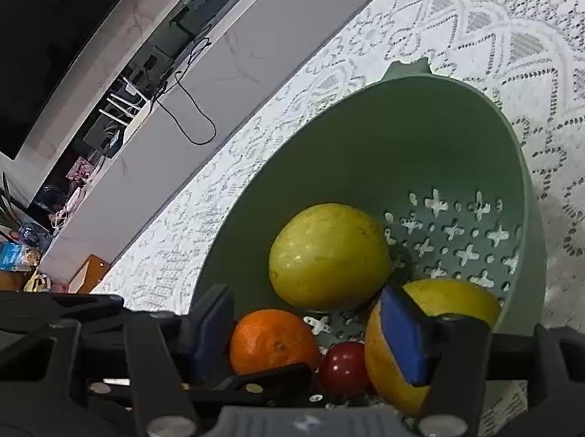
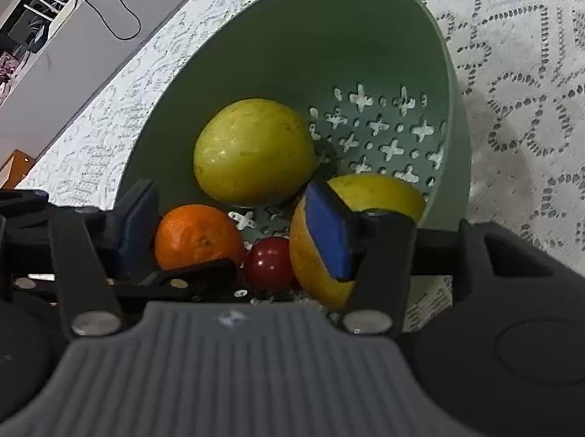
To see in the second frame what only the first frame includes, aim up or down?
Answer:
up
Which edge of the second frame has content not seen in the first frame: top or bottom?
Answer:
bottom
